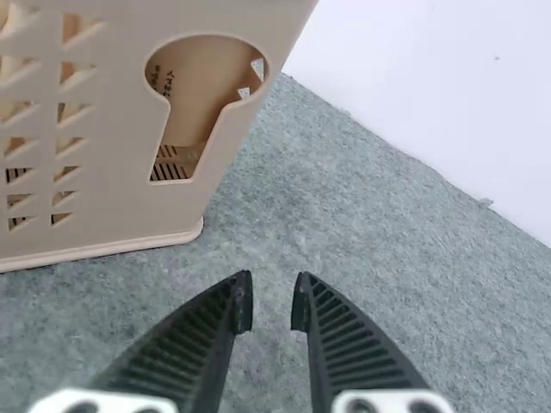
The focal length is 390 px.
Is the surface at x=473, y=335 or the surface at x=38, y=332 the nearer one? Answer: the surface at x=38, y=332
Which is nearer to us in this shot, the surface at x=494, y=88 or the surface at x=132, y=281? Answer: the surface at x=132, y=281
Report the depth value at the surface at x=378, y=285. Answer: ~27.0 cm
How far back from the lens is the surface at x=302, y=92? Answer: ~39.5 cm
